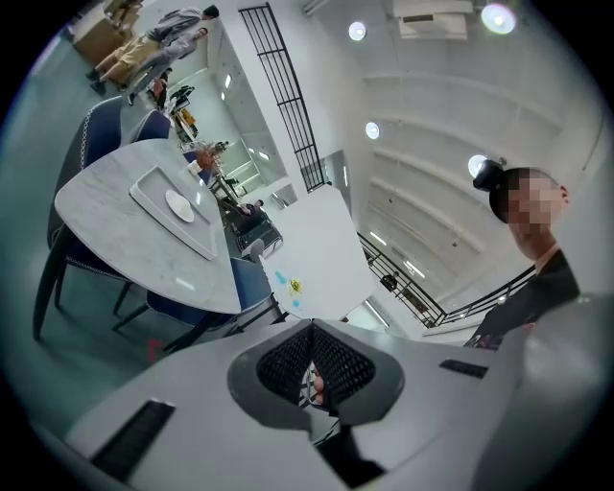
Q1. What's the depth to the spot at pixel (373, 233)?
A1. Depth: 747.2 cm.

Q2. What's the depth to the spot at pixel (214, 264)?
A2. Depth: 53.1 cm.

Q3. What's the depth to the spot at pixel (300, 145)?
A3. Depth: 388.4 cm.

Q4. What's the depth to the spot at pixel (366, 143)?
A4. Depth: 455.3 cm.

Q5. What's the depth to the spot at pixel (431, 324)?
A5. Depth: 368.0 cm.

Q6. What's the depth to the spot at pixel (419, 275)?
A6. Depth: 593.8 cm.

